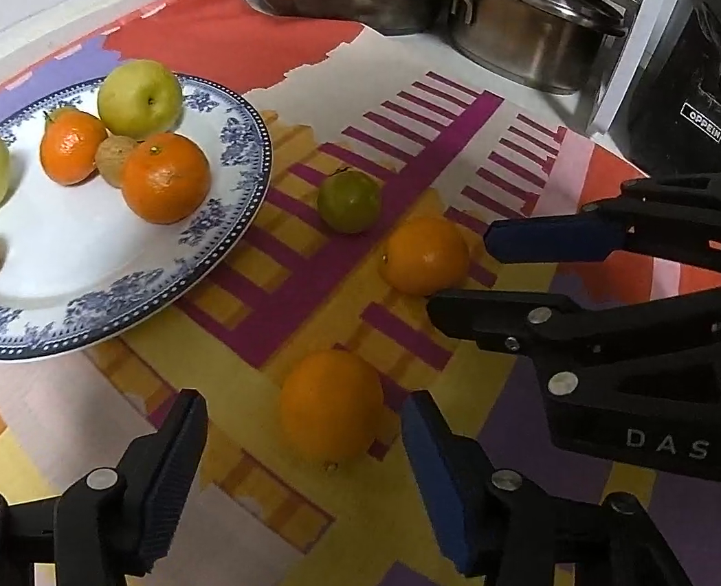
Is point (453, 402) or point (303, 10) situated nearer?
point (453, 402)

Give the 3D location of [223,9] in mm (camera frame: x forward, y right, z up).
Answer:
(334, -127, 283)

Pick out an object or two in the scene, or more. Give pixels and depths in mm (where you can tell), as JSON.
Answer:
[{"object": "patterned cloth", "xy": [34, 478], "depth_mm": 109}, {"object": "blue-and-white plate", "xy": [199, 265], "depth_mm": 157}, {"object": "green mandarin", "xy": [348, 202], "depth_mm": 179}, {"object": "black appliance", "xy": [701, 100]}]

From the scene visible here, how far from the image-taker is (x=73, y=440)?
0.12 m

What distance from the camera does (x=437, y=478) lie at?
0.08 meters

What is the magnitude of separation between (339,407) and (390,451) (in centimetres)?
3.4

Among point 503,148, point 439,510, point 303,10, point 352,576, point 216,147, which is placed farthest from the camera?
point 303,10

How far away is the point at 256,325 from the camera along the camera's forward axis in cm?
16.1

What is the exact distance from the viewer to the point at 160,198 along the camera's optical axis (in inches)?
6.35

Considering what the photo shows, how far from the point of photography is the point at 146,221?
171mm

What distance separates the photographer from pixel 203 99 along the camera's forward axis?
0.747 ft

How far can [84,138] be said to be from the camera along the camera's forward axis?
0.17m

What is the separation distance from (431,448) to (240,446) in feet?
0.24

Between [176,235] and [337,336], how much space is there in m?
0.08

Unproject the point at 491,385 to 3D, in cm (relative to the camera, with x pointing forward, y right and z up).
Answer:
(16.0, 5.3, -3.6)

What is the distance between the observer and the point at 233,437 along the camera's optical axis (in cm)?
13.4

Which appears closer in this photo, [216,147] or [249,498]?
[249,498]

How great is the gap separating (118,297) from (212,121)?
0.411 ft
